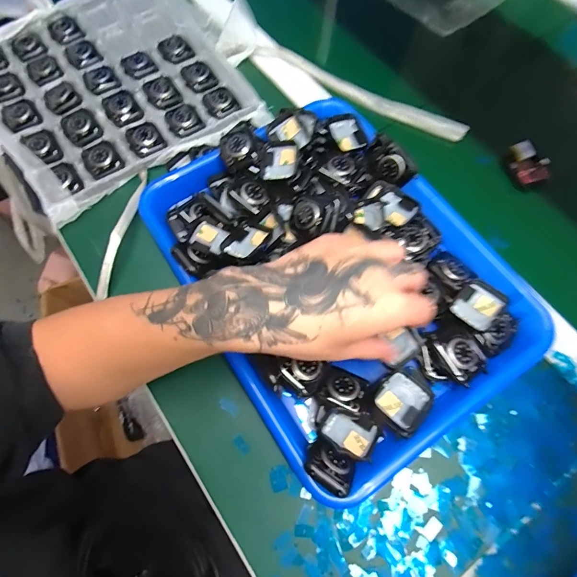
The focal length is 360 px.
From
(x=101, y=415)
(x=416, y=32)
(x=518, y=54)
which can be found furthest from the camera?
(x=518, y=54)

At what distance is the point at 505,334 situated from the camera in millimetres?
308

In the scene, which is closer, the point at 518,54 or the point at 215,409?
the point at 215,409

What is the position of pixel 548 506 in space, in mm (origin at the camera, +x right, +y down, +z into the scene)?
(202, 169, 278)

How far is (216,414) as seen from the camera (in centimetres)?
30.3

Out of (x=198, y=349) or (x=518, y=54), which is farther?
(x=518, y=54)

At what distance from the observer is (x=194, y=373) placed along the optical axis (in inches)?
11.72

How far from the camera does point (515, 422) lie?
300 mm

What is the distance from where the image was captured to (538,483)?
28.4 centimetres

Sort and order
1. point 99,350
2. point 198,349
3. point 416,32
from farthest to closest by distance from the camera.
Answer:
point 416,32 > point 99,350 > point 198,349

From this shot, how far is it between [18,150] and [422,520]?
52.5cm

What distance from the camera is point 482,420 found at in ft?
0.991

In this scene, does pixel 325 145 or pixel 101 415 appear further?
pixel 101 415

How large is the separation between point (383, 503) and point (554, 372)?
18.8 centimetres

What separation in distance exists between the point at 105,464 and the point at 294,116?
471mm

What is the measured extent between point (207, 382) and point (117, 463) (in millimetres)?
259

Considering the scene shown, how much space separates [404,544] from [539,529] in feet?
0.343

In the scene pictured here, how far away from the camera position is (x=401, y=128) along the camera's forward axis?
0.425 meters

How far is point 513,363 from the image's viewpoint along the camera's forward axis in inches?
11.59

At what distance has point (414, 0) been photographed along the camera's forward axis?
72.4cm

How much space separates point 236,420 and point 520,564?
237mm

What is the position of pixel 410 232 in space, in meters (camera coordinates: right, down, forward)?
(0.112, -0.051, 0.329)

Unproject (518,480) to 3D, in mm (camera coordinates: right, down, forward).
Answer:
(183, 153, 285)
